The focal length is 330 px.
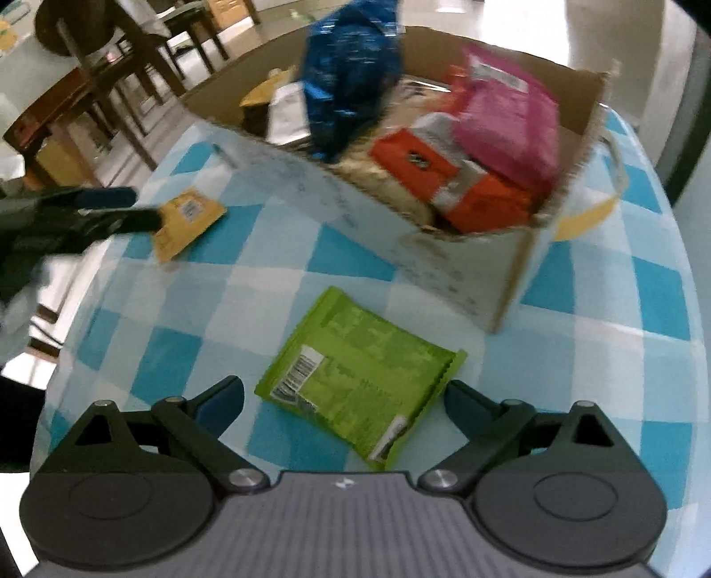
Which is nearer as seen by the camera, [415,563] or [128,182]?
[415,563]

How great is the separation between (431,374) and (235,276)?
0.14 metres

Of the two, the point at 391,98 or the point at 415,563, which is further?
the point at 391,98

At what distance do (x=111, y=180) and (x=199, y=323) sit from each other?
4.258ft

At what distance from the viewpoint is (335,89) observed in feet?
0.44

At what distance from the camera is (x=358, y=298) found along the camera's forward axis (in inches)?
7.22

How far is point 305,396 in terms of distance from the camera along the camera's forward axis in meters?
0.15

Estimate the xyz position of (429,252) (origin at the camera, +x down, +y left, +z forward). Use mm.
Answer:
(-22, -35, 135)

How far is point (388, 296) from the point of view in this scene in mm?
180

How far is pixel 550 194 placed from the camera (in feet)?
0.46

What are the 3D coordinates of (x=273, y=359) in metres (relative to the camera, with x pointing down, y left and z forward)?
(0.030, 0.041, 0.181)

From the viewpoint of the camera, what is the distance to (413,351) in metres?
0.15

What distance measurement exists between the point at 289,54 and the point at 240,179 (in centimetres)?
14.1

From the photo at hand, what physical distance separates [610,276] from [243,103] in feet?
0.95

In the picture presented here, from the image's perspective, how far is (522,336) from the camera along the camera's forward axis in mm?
157

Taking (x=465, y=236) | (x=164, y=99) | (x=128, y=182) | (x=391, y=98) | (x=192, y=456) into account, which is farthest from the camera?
(x=164, y=99)

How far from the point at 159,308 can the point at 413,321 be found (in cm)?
18.5

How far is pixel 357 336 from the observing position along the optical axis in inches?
6.34

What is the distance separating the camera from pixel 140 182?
919 millimetres

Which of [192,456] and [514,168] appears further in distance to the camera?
[514,168]

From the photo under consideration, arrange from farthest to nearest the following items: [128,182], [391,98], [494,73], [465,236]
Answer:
[128,182] > [391,98] > [494,73] > [465,236]

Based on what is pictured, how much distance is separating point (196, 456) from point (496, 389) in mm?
138

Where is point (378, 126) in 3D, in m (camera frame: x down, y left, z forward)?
(-0.098, -0.018, 0.163)
